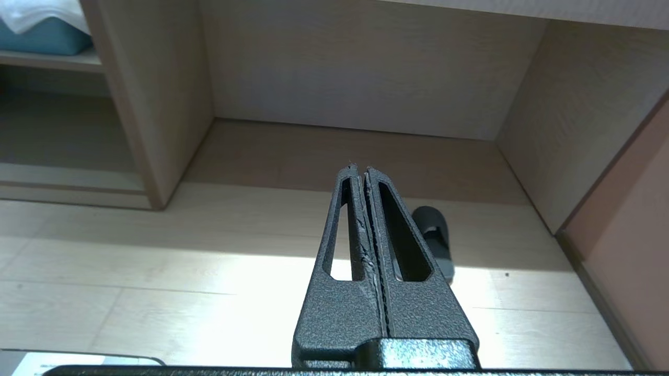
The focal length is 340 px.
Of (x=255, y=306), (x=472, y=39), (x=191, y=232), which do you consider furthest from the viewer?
(x=472, y=39)

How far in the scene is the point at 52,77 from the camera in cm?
119.8

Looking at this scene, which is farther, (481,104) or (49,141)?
(481,104)

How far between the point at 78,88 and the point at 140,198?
63.8cm

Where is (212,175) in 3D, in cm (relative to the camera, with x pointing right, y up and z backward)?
(-40.5, 4.3, -110.1)

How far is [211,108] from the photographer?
1.29 m

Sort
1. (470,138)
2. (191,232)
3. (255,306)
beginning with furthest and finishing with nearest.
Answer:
(470,138) > (191,232) > (255,306)

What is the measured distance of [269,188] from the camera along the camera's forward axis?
108.1cm

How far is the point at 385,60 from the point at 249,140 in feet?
1.88

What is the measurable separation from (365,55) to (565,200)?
788mm

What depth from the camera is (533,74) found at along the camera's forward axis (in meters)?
1.17

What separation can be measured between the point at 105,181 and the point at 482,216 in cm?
111.9

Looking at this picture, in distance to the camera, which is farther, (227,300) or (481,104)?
(481,104)

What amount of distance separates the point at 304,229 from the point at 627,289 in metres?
0.81

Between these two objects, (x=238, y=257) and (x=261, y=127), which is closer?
(x=238, y=257)

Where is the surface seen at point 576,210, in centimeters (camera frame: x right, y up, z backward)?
(67.4, -6.1, -94.8)

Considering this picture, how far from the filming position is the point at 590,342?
0.79 metres

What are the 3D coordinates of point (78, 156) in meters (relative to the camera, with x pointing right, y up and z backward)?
(-0.774, 0.095, -1.002)

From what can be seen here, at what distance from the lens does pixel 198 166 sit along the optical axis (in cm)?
113.1

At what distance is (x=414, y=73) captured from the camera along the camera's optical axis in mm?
1229

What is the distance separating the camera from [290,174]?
1.14 metres

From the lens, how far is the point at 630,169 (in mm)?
800

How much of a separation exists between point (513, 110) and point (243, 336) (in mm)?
1195
